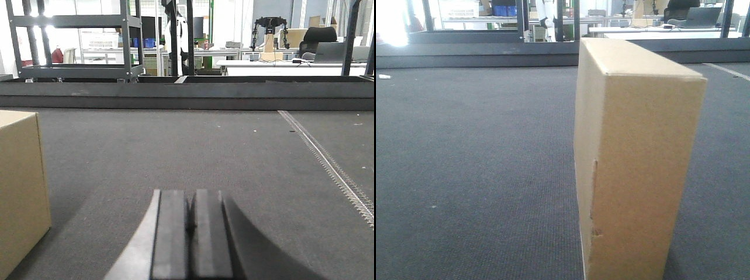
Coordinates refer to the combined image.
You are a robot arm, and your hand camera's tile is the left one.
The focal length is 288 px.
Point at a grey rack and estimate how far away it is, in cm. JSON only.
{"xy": [76, 21], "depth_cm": 167.2}
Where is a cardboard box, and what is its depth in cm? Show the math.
Pixel: (20, 186)
Edge pixels: (25, 112), (25, 256)
Apparent size = 256 - 112 = 144 px
Physical size ≈ 16.0 cm
Depth = focal length * physical size / apparent size = 288 * 16.0 / 144 = 32.0 cm
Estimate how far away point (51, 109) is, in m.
0.980
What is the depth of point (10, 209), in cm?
29.2
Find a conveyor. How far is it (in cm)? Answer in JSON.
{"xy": [234, 146], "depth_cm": 64.5}
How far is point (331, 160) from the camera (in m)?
0.568
